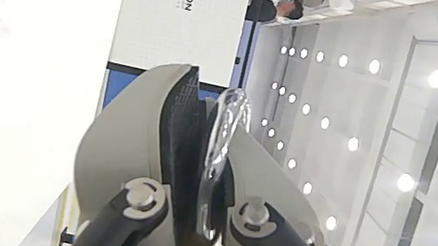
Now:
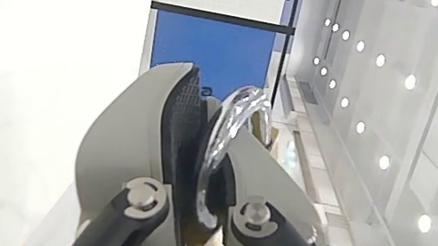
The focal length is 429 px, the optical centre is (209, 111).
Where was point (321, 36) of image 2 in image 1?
[269, 99]
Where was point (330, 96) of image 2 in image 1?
[278, 157]
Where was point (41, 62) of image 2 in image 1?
[2, 124]
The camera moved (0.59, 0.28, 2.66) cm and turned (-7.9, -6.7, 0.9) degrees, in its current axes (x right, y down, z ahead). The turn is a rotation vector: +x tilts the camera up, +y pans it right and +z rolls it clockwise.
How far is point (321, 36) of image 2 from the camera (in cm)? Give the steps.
Same point in image 1: (269, 99)
Lens distortion: small
With the camera's turn undone = (269, 99) rotated by (7.9, 6.7, -0.9) degrees = (322, 37)
Shift in x = 322 − 321 = 1 px, too small to triangulate
Depth by eye ≈ 1134.0 cm
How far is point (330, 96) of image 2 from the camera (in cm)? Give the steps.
Same point in image 1: (278, 157)
Lens distortion: small
With the camera's turn undone = (278, 157) rotated by (7.9, 6.7, -0.9) degrees = (331, 97)
Shift in x = 331 − 330 = 1 px, too small to triangulate
Depth by eye ≈ 1137.7 cm
